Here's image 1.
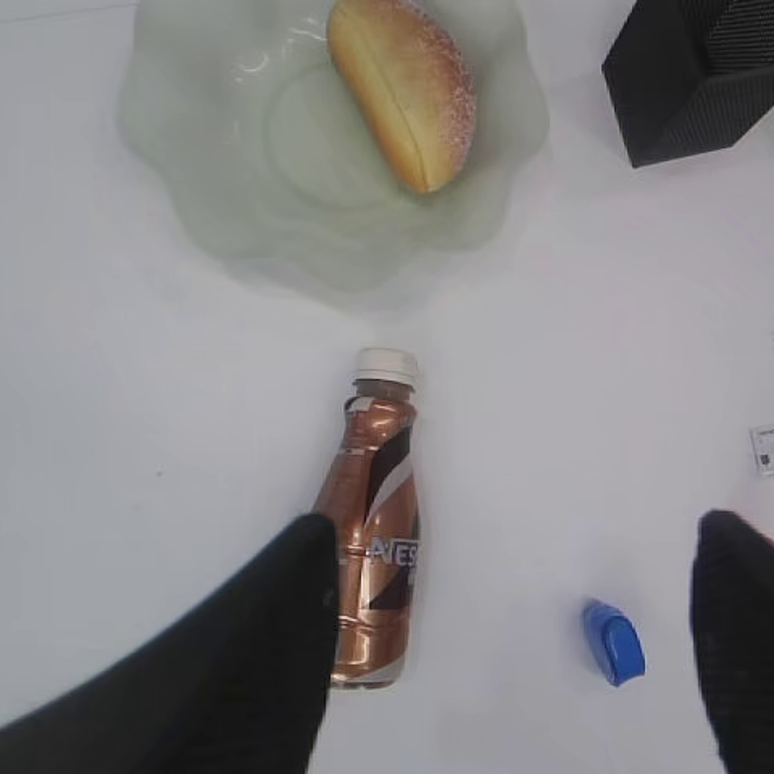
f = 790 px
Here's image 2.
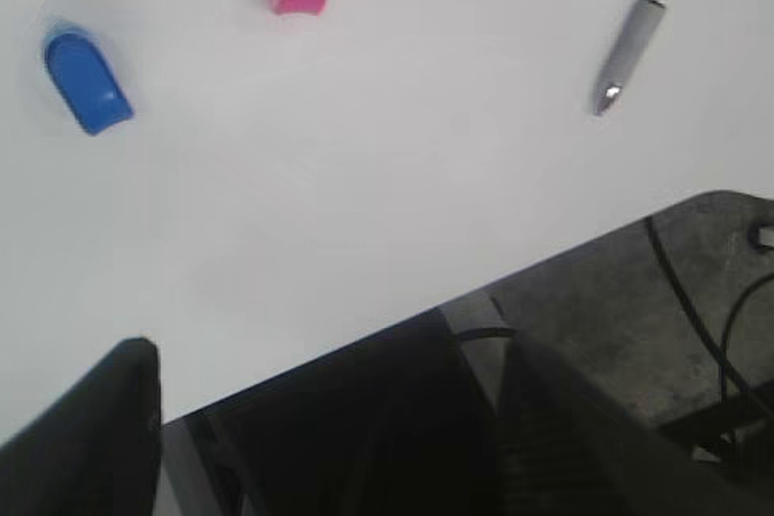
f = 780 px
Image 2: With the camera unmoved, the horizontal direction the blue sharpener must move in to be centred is right.
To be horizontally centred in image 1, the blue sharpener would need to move left.
